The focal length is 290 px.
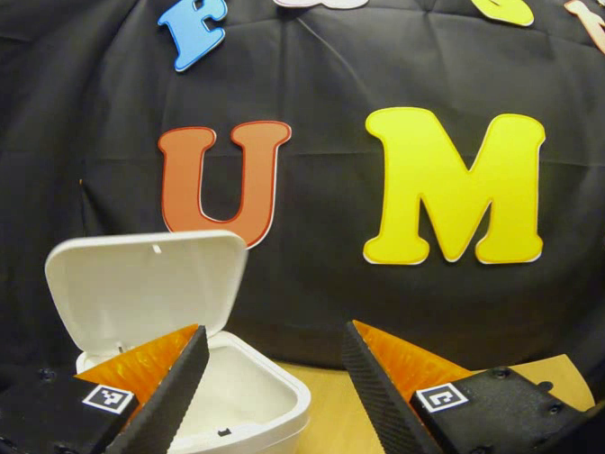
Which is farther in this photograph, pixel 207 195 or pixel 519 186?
pixel 207 195

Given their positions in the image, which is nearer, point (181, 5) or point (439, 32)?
point (439, 32)

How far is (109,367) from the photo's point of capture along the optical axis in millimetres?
83

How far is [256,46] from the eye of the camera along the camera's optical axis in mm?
498

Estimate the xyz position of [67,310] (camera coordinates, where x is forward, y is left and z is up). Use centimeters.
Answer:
(19.0, 21.3, -9.3)

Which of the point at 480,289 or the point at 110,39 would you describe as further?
the point at 110,39

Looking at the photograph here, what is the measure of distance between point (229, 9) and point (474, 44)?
0.574m

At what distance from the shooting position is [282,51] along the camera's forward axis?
1.595 ft

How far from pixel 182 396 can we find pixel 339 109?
506 mm

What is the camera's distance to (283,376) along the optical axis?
248 mm

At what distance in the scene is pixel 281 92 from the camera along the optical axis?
0.496 metres

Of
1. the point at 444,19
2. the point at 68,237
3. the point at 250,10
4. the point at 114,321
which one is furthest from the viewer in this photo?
the point at 68,237

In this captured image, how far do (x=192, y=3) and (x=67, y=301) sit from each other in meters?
0.844

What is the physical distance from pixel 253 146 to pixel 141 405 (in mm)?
514

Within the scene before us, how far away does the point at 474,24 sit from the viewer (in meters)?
0.370

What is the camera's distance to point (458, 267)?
43.7 cm

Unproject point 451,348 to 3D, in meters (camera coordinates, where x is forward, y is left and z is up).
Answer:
(0.468, -0.296, -0.274)

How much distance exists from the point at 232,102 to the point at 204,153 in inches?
5.29

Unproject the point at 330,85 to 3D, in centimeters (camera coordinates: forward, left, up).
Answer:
(47.0, -5.7, 29.5)

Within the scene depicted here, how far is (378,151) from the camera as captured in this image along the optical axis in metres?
0.458

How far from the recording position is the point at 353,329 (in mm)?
135

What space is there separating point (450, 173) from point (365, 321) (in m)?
0.328

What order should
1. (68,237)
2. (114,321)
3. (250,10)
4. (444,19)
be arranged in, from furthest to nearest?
1. (68,237)
2. (250,10)
3. (444,19)
4. (114,321)
